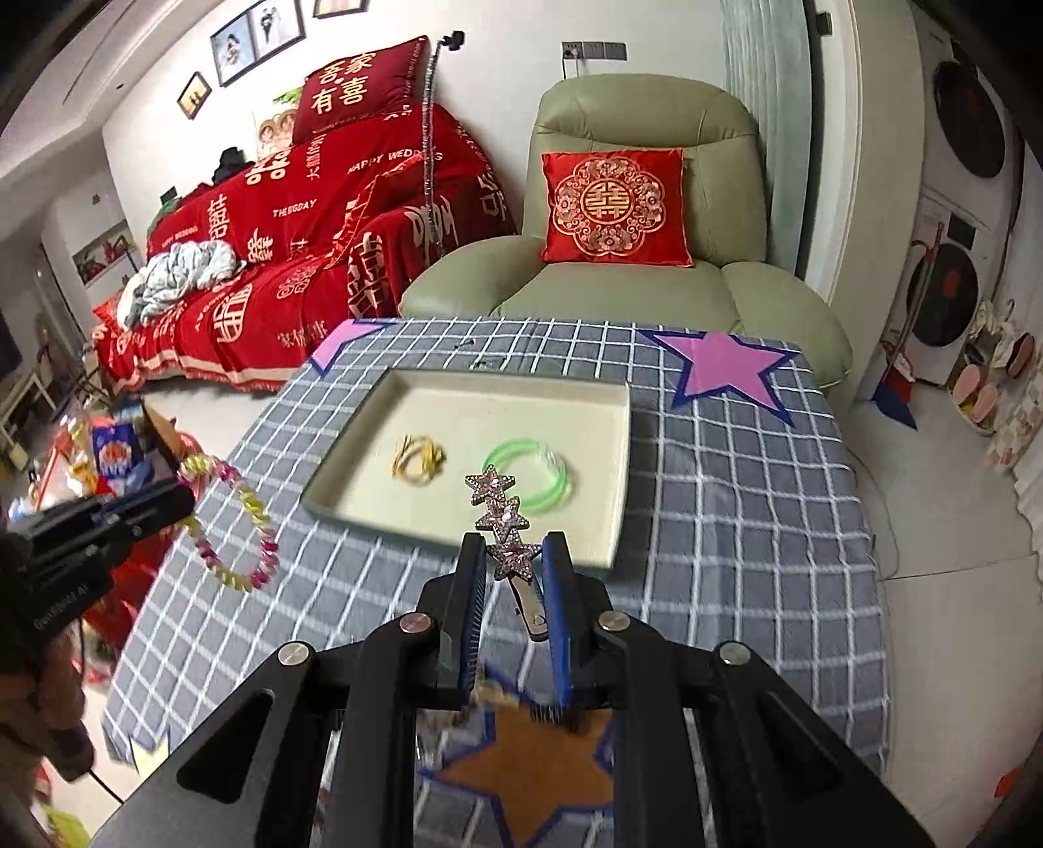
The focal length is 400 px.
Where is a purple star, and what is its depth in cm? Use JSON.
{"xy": [487, 484], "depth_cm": 14.4}
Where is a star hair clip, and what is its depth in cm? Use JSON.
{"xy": [512, 554], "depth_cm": 12.5}
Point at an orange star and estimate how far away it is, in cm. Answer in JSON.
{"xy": [534, 770], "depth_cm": 20.5}
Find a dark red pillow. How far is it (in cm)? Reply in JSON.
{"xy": [617, 207], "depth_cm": 89.6}
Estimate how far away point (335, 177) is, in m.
1.320
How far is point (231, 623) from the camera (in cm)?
29.2
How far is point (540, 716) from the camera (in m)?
0.231
